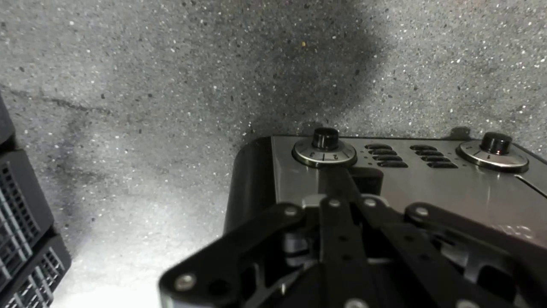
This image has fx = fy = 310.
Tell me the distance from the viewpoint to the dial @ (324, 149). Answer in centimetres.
approx. 23.5 cm
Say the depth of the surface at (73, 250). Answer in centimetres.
approx. 33.7 cm
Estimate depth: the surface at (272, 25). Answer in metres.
approx. 0.246 m
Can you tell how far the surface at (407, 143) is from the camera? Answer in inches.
approx. 11.0 in
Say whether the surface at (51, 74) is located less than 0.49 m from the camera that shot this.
yes
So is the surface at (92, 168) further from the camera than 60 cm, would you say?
no
